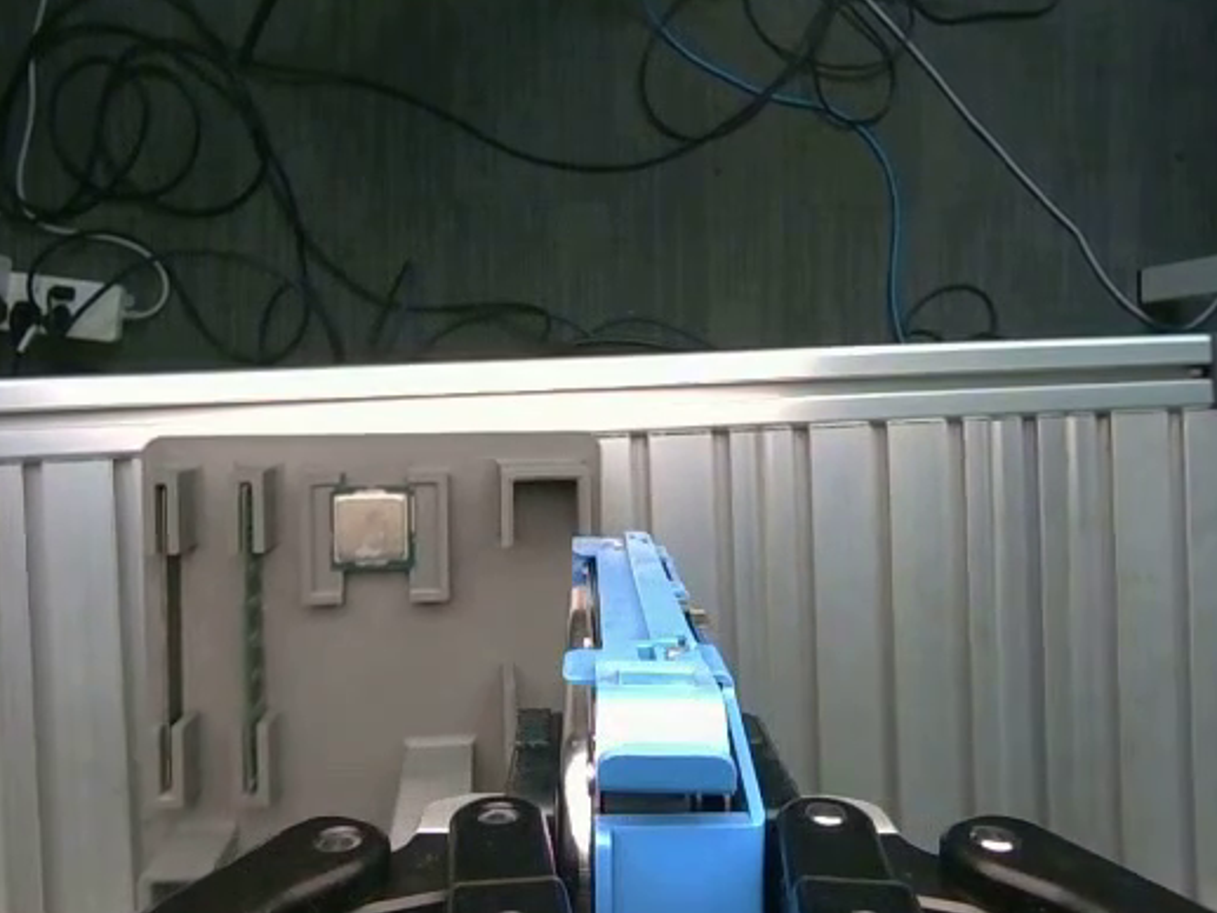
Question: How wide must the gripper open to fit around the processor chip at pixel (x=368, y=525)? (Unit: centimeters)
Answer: 3.4 cm

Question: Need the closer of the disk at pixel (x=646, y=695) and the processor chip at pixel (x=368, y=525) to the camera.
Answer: the disk

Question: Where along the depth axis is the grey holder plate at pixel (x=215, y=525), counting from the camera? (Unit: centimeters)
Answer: 41.6 cm

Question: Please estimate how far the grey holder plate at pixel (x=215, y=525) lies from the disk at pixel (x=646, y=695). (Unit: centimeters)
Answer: 33.9 cm

